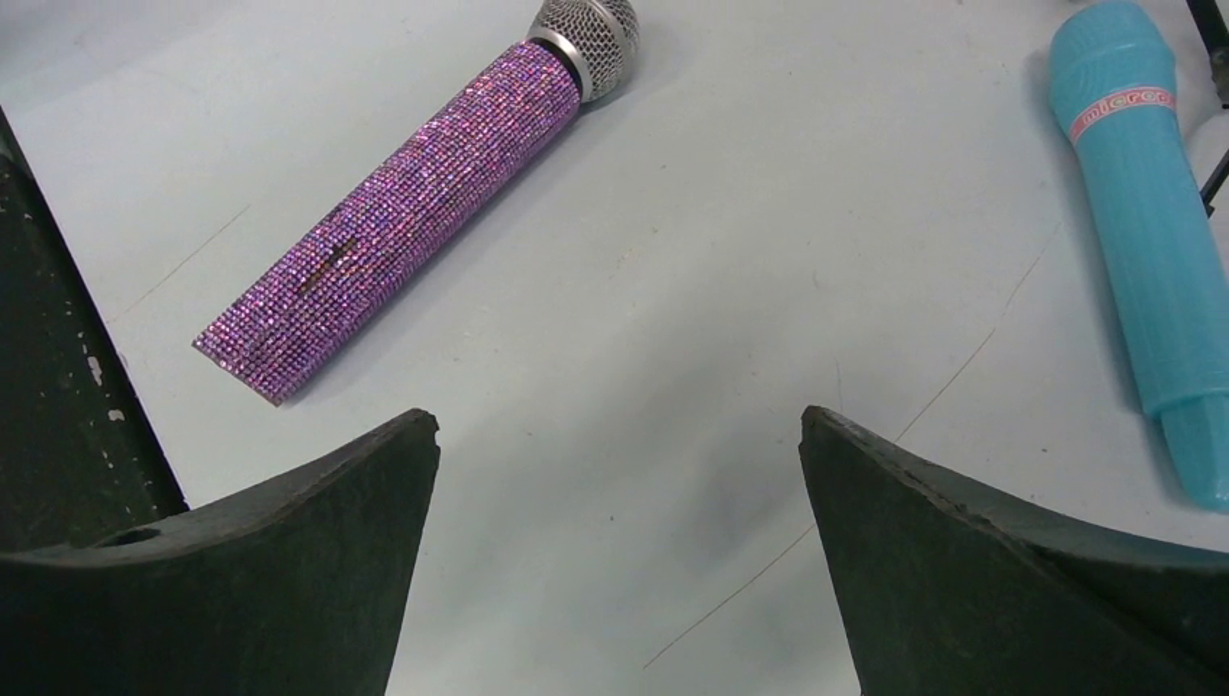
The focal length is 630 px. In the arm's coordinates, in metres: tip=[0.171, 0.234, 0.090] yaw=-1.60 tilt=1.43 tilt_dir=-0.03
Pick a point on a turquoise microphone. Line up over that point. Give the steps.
Turquoise microphone: at (1152, 261)
Where the gripper would land: (624, 516)
Offset right in the picture ≈ 0.204 m
Offset up in the picture ≈ 0.090 m
Picture right, in the arm's axes = (cos(yaw), sin(yaw)) = (cos(-1.60), sin(-1.60)) = (-0.029, -1.000)
Picture up, in the arm's axes = (-sin(yaw), cos(yaw)) = (1.000, -0.029)
Move = offset right × picture right + offset up × picture up = 0.204 × (-0.029, -1.000) + 0.090 × (1.000, -0.029) = (0.084, -0.207) m
Target = tip + move = (0.171, 0.234) + (0.084, -0.207) = (0.255, 0.027) m
Distance to move = √(0.084² + (-0.207)²) = 0.223 m
Lined up already (within 0.02 m)? 0.223 ≥ 0.02, so no
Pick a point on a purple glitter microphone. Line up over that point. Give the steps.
Purple glitter microphone: at (392, 218)
Where the gripper would land: (624, 516)
Offset right in the picture ≈ -0.087 m
Offset up in the picture ≈ 0.102 m
Picture right, in the arm's axes = (cos(yaw), sin(yaw)) = (cos(-1.60), sin(-1.60)) = (-0.029, -1.000)
Picture up, in the arm's axes = (-sin(yaw), cos(yaw)) = (1.000, -0.029)
Move = offset right × picture right + offset up × picture up = -0.087 × (-0.029, -1.000) + 0.102 × (1.000, -0.029) = (0.105, 0.084) m
Target = tip + move = (0.171, 0.234) + (0.105, 0.084) = (0.276, 0.318) m
Distance to move = √(0.105² + 0.084²) = 0.134 m
Lined up already (within 0.02 m)? 0.134 ≥ 0.02, so no
